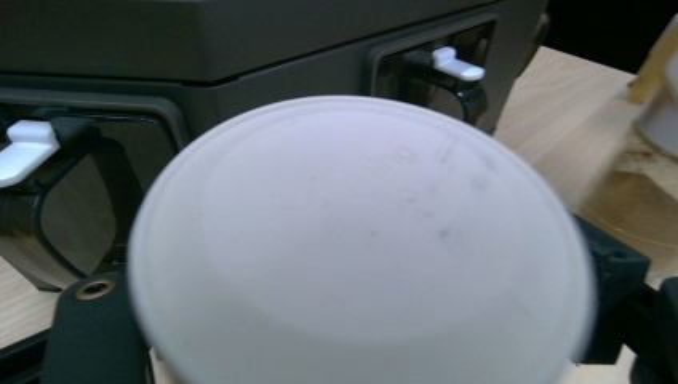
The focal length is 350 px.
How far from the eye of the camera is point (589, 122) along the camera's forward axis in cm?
31.0

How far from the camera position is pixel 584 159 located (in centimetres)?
27.1

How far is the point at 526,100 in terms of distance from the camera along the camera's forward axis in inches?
13.19

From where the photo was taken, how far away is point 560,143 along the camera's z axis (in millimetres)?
283

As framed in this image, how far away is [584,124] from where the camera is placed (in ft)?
1.007

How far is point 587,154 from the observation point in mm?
276

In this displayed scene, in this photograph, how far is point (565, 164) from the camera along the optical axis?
0.265m
